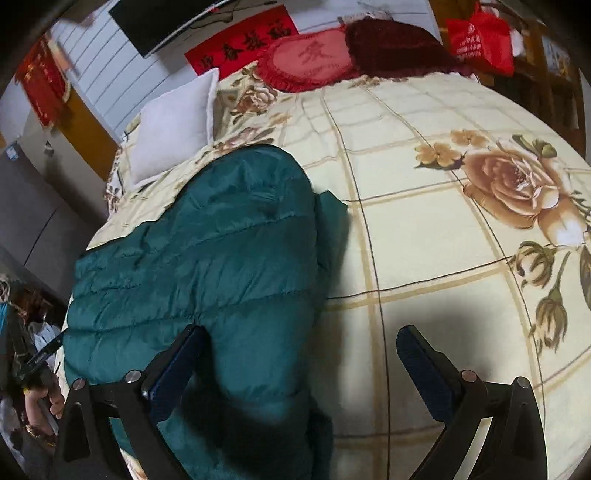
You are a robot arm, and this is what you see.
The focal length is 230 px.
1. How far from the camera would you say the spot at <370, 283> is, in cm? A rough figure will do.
16 cm
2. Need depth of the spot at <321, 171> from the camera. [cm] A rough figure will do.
26 cm
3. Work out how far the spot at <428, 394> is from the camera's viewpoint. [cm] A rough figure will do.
7 cm
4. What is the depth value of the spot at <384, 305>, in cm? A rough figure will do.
14 cm
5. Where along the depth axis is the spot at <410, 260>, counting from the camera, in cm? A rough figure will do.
15 cm
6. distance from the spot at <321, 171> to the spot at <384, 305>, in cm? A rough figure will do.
18 cm
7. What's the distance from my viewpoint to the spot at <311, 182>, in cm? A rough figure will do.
25 cm
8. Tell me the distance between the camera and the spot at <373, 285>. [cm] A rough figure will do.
16 cm
